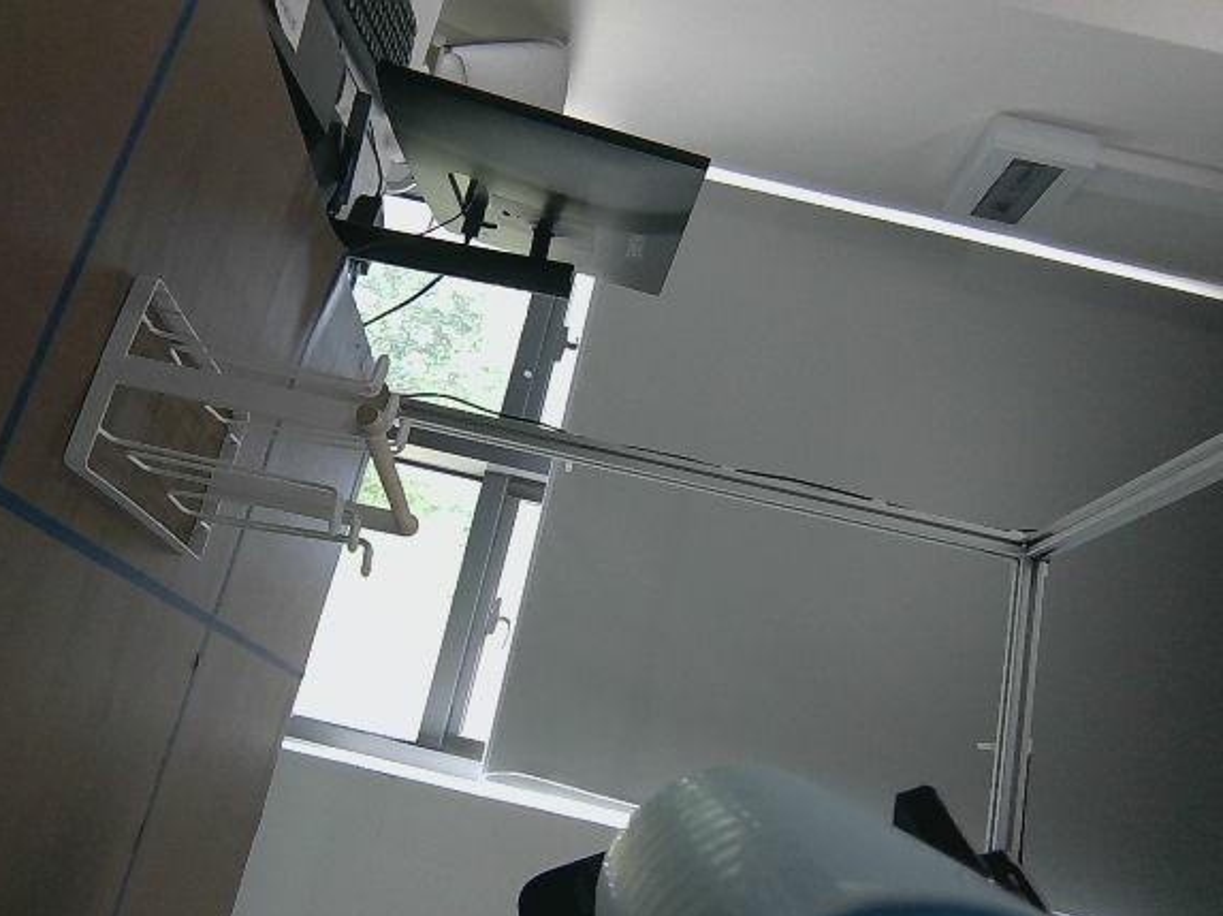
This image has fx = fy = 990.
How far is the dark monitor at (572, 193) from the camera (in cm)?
104.0
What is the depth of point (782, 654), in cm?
256.3
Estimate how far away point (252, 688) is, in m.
1.075
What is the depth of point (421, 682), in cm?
268.3
